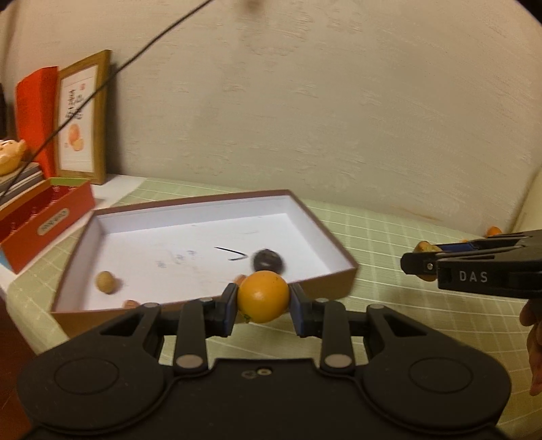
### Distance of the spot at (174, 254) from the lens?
~32.8 centimetres.

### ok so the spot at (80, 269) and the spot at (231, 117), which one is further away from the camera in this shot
The spot at (231, 117).

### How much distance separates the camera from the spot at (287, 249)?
~35.6 centimetres.

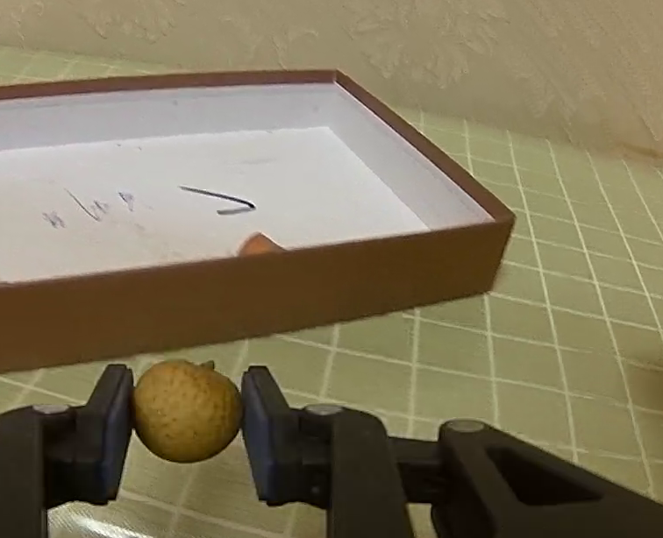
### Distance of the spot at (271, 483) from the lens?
~10.6 centimetres.

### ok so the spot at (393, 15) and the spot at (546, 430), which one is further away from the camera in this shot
The spot at (393, 15).

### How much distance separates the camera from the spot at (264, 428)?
~11.5 centimetres.

